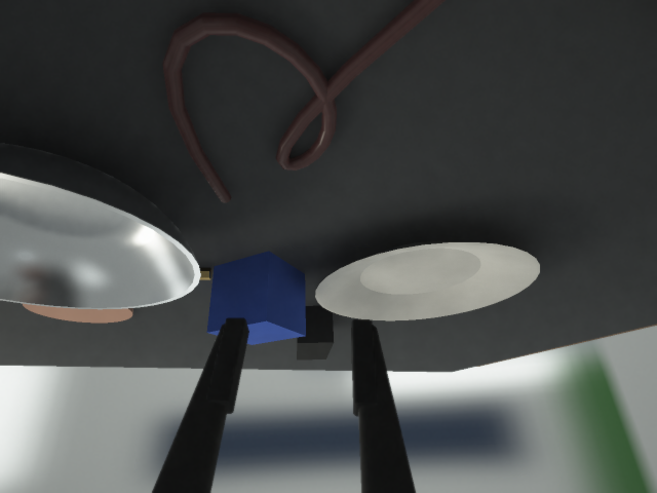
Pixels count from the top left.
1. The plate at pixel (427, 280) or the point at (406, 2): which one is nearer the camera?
the point at (406, 2)
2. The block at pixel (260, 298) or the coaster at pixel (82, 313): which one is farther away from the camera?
the coaster
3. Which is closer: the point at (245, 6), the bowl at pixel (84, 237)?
the point at (245, 6)
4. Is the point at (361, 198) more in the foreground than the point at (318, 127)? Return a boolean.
false
